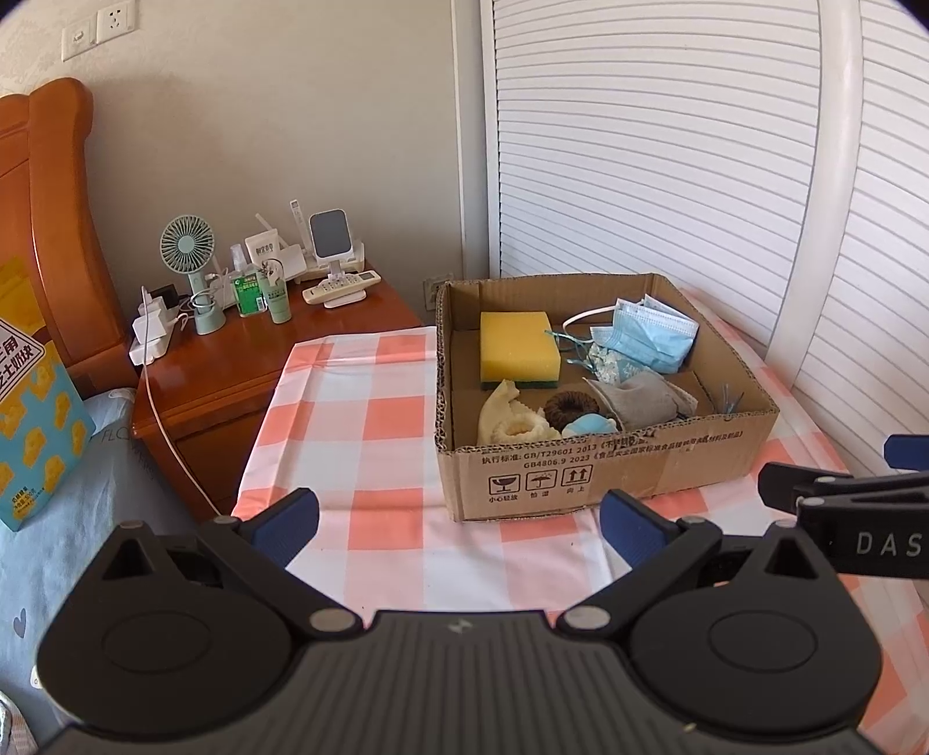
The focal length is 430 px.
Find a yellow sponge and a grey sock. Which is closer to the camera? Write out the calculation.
Yellow sponge: at (518, 347), depth ≈ 38.0 cm
Grey sock: at (645, 401), depth ≈ 31.2 cm
Comparison: 31.2 < 38.0
Answer: grey sock
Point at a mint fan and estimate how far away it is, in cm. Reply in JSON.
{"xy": [189, 250], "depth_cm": 59.6}
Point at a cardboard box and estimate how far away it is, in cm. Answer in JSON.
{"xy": [558, 474], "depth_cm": 26.8}
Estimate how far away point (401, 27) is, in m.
0.674
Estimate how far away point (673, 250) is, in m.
0.562
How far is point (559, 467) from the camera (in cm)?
26.3
